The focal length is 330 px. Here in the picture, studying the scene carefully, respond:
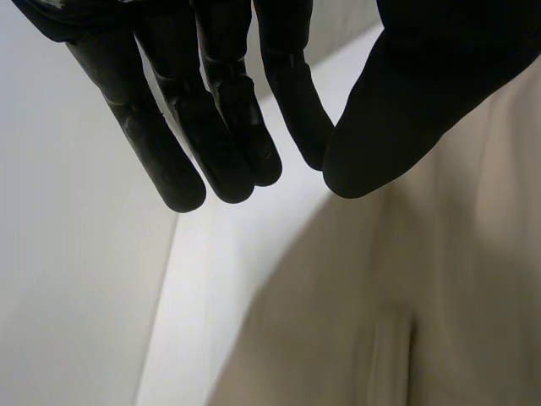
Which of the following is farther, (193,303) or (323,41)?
(323,41)

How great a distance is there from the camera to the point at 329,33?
0.583m

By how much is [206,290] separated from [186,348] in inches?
2.21

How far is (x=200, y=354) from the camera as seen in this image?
0.903ft

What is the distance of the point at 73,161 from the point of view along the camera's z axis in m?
0.404

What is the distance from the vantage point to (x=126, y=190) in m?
0.424

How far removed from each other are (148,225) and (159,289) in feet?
0.297

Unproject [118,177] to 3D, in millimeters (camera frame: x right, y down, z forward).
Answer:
(-196, -37, 425)

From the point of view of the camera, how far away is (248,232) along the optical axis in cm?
34.9

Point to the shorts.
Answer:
[406,296]

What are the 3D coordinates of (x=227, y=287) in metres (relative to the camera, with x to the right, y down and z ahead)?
(-0.040, 0.075, 0.307)

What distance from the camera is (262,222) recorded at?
1.142 ft

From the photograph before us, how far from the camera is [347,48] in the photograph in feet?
1.941

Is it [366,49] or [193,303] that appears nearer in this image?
[193,303]

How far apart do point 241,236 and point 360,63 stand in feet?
1.192

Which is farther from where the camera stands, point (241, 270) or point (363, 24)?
point (363, 24)

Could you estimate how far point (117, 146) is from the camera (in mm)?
436

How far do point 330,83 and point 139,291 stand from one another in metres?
0.412
